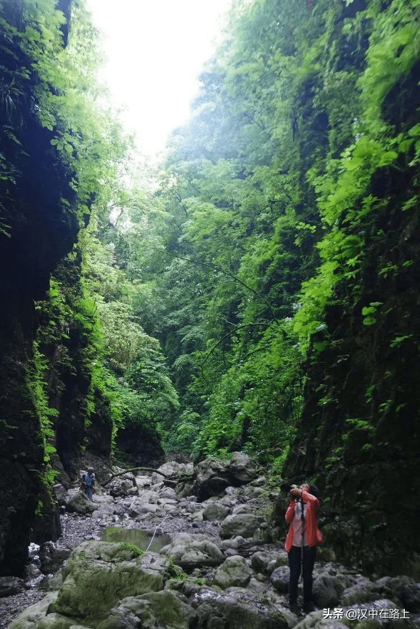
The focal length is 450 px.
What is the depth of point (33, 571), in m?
6.95
